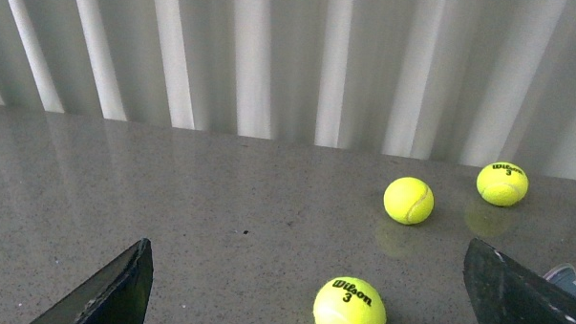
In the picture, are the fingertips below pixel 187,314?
no
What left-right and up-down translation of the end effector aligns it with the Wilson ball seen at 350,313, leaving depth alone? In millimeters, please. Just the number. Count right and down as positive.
65, 217
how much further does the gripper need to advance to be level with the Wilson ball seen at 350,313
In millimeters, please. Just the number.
163
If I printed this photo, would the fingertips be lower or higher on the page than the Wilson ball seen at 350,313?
higher
